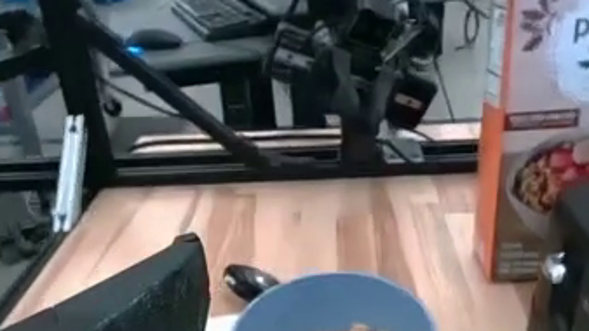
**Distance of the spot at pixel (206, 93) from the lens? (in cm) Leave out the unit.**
125.3

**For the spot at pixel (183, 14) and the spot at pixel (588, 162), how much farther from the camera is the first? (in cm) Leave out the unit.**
109.3

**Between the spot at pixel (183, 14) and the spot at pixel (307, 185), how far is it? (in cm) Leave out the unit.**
96.2

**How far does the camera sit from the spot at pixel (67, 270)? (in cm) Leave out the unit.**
63.4

